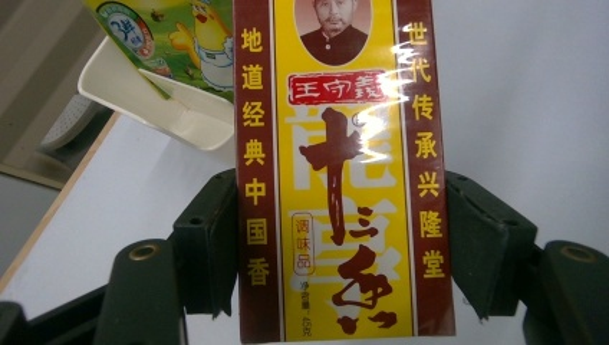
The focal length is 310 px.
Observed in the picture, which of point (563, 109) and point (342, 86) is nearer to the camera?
point (342, 86)

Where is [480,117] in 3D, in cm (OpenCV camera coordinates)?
(10.7, -3.4, 18.9)

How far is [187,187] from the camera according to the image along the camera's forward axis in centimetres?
27.7

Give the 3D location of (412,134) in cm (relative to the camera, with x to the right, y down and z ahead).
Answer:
(2.8, -1.0, 8.0)

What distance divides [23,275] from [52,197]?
3.564 ft

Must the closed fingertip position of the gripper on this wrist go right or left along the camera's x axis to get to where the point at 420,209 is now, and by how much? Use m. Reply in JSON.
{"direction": "right", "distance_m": 0.019}

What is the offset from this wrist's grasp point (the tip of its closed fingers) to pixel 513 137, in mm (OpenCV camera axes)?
(109, -28, 63)

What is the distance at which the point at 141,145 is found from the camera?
33.2 cm

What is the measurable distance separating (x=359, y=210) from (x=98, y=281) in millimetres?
300

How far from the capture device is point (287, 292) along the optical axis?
7.7 cm

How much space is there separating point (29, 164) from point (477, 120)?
1.486 metres

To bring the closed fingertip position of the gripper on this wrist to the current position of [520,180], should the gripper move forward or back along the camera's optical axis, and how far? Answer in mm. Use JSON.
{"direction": "forward", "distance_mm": 54}

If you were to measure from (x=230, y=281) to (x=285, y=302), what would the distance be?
0.048 feet

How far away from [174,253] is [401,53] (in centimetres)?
7.2

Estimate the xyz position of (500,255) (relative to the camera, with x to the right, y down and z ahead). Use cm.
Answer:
(3.9, 1.6, 6.1)

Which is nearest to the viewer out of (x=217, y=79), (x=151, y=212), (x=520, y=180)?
(x=520, y=180)

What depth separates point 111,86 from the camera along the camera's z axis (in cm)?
25.5

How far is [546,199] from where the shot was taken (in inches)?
6.26

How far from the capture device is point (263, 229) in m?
0.078

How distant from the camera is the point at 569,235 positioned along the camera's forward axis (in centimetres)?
14.9

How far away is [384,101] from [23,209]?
1.484m

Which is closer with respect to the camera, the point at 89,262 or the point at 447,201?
the point at 447,201

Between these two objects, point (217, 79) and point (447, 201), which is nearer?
point (447, 201)

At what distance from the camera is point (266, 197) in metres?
0.079

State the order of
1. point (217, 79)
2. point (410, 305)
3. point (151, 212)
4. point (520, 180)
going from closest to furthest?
1. point (410, 305)
2. point (520, 180)
3. point (217, 79)
4. point (151, 212)

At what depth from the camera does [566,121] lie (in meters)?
0.168

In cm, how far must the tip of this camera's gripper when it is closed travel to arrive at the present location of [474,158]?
11.4
